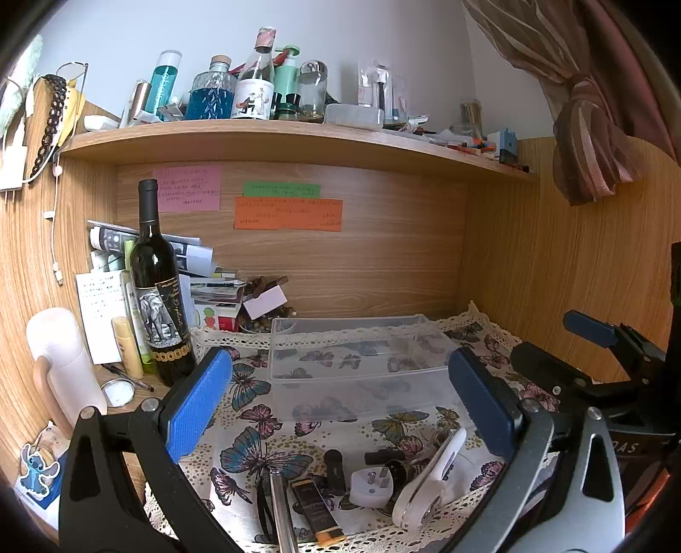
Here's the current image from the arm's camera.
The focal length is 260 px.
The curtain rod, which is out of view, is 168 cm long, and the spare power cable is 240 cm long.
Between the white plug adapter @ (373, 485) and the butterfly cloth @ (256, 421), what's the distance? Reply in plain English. Going straight from the white plug adapter @ (373, 485) to the butterfly cloth @ (256, 421) covers 0.159 meters.
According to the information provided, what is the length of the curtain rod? 168 cm
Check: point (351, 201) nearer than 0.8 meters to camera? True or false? true
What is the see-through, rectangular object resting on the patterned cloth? It is a clear plastic container.
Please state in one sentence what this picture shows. The picture shows a robotic gripper in front of a wooden corner unit, with assorted household items on a high shelf and on a patterned cloth below.
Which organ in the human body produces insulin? The pancreas
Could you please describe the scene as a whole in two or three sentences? A wooden nook holds a curved upper shelf crowded with bottles and small items, with colored paper notes attached to the panel beneath it. Below, a lace-edged cloth printed with butterflies lies under a clear plastic container and several small objects, while a dark bottle and some papers stand to the left. Black gripper jaws with blue pads extend into the foreground, and a gathered curtain hangs at the upper right.
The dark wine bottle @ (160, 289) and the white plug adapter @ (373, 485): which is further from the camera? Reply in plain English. In this photo, of the dark wine bottle @ (160, 289) and the white plug adapter @ (373, 485), the more distant one is the dark wine bottle.
